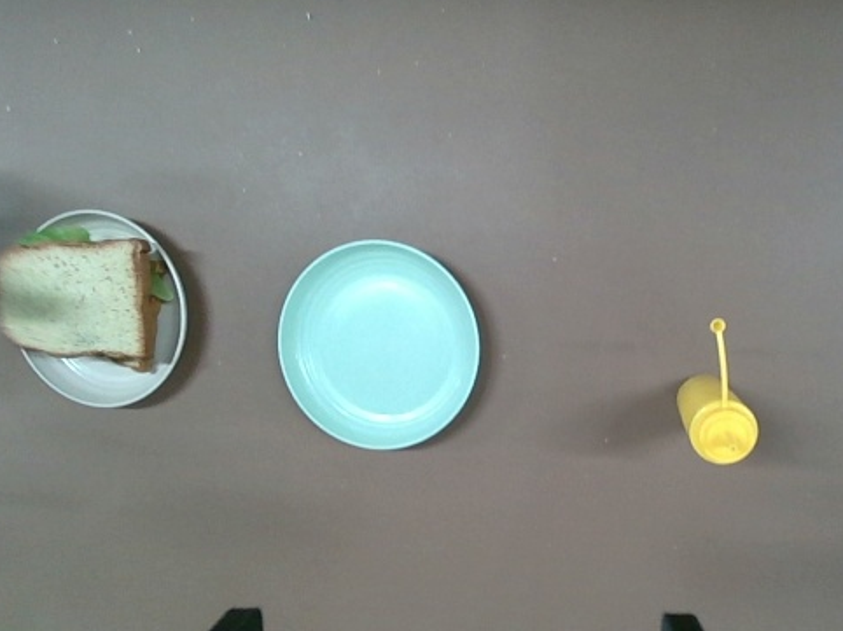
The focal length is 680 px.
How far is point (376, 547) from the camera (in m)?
0.697
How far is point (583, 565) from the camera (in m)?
0.664
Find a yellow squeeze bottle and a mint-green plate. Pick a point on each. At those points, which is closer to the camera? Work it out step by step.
Yellow squeeze bottle: at (721, 427), depth ≈ 47.4 cm
Mint-green plate: at (378, 325), depth ≈ 65.7 cm
Compare the depths: 47.4 < 65.7
Closer: yellow squeeze bottle
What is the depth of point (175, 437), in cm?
71.8
